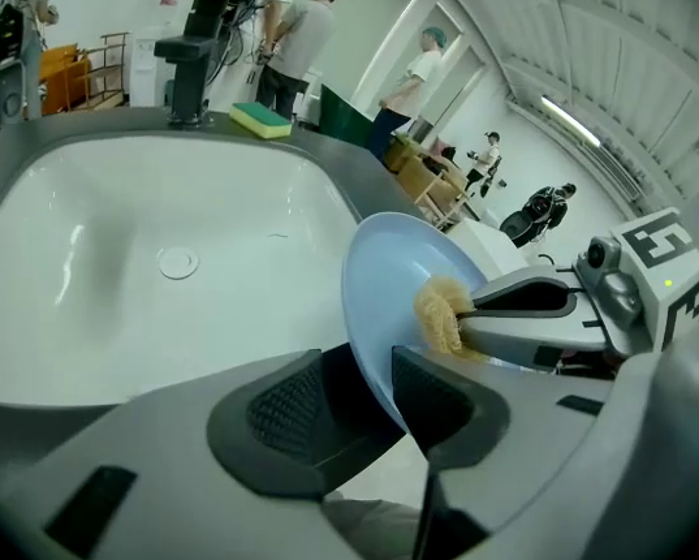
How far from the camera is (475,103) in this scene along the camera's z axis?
2.523 metres

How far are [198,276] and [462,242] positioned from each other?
5.048 feet

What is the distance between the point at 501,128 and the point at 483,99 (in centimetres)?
93.0

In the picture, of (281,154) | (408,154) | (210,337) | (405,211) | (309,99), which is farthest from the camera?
(408,154)

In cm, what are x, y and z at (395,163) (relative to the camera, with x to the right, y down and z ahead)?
(68.7, -173.6, 258.3)

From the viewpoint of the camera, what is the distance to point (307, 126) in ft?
6.986

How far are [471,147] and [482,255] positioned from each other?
4156 millimetres

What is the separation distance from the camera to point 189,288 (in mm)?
235

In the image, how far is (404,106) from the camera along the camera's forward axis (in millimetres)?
1442

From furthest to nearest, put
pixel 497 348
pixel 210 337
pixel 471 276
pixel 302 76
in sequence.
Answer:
pixel 302 76
pixel 210 337
pixel 471 276
pixel 497 348

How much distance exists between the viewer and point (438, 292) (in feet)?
0.441

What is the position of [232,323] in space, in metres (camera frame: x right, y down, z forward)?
(-0.158, 0.062, 0.244)

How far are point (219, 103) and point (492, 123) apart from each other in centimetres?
517.4

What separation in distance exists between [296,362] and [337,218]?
0.763ft

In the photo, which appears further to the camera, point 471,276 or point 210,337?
point 210,337

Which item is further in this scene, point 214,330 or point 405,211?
point 405,211

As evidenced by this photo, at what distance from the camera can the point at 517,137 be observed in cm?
275.9

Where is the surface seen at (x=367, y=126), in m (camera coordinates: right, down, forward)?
(0.220, -1.849, 1.955)

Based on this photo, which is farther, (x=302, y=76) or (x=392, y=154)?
(x=392, y=154)

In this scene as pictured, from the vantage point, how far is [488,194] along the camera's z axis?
3621 mm

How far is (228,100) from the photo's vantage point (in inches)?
37.79

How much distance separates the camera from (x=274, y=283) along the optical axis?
0.291m

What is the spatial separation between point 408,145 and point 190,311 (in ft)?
10.160
